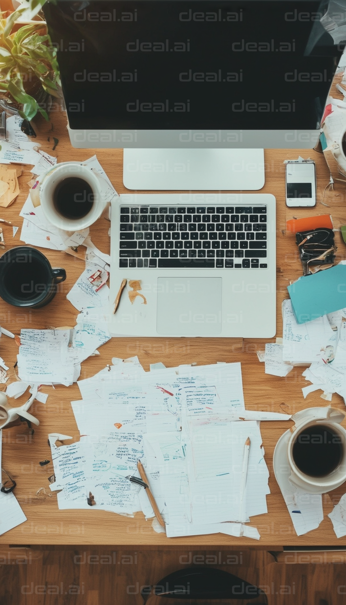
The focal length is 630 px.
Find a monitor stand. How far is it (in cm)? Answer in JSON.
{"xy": [193, 169], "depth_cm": 117.7}
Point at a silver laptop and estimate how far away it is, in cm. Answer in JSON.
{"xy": [194, 265], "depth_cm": 116.9}
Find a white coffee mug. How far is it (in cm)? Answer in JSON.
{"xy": [51, 187], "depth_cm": 115.1}
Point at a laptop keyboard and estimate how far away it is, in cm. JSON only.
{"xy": [193, 237], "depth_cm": 117.3}
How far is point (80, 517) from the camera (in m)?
1.153
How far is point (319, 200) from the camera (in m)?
1.198
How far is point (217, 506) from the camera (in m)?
1.144
